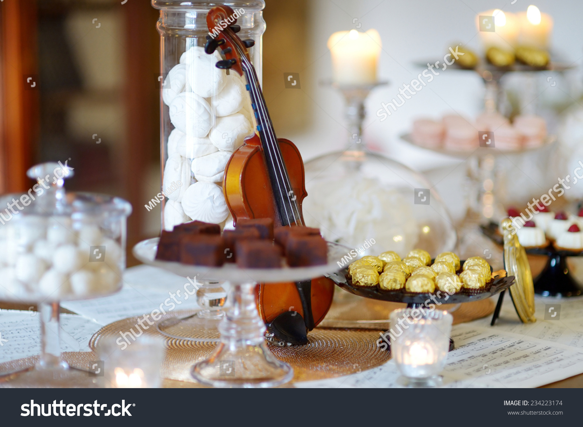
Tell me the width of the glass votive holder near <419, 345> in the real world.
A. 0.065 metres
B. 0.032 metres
A
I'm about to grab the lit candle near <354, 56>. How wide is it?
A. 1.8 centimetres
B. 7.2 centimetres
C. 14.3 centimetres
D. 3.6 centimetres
B
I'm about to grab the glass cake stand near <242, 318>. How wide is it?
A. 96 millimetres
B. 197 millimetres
B
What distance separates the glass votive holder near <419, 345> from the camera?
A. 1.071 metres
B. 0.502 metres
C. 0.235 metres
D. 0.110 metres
A
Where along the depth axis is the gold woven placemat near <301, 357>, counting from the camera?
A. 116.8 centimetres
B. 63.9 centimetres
A
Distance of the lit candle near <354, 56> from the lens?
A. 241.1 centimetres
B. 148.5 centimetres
B
